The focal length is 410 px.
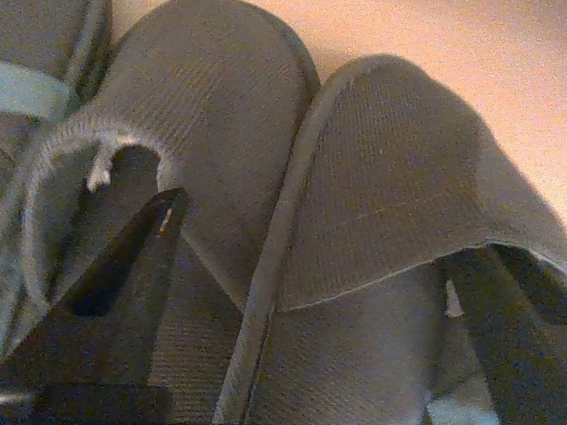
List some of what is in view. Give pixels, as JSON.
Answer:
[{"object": "slippers", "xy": [376, 172]}]

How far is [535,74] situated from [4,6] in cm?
36.3

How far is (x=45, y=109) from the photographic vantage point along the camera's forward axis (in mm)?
167

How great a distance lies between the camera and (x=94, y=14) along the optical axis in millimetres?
191

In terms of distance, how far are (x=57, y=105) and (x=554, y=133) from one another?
33.9 cm

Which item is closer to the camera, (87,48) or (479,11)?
(87,48)

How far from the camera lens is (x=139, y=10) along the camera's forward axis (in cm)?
23.4

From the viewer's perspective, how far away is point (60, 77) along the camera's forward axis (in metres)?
0.176

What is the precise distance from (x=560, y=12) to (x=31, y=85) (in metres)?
0.430

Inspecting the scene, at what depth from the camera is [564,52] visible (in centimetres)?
35.8

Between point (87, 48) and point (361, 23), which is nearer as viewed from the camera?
point (87, 48)

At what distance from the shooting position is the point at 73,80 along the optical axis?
177 mm

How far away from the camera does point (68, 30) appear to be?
184 mm

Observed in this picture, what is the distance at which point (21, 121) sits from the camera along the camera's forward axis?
0.537ft

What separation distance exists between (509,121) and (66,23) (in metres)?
0.294

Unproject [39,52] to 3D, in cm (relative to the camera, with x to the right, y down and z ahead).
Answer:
(-10.5, -6.9, 17.4)

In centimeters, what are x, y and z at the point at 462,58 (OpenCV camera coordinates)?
(13.5, -11.6, 31.3)
